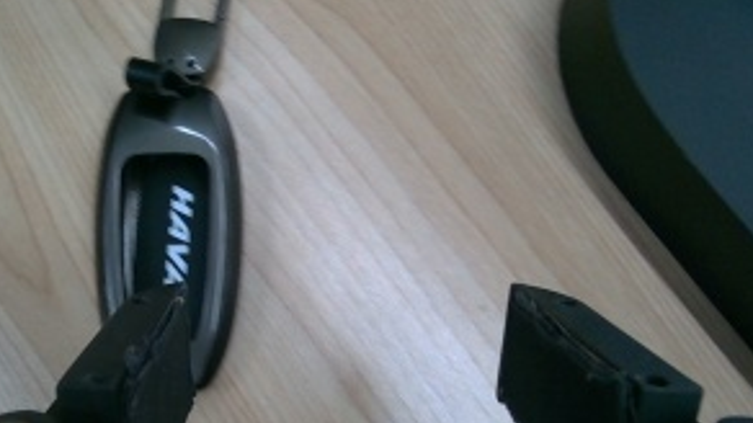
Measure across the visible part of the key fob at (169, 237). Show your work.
Actual size ≈ 3.9 cm
Endpoints: (99, 237), (238, 237)
Size in pixels = 238 − 99 = 139 px
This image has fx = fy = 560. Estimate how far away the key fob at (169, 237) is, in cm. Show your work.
Distance from the camera = focal length × actual size ÷ size in pixels = 560 × 3.9 ÷ 139 = 15.7 cm
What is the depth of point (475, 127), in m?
0.183
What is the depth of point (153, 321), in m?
0.086
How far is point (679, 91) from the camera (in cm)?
18.8
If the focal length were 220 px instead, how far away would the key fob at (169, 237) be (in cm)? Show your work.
Distance from the camera = focal length × actual size ÷ size in pixels = 220 × 3.9 ÷ 139 = 6.2 cm
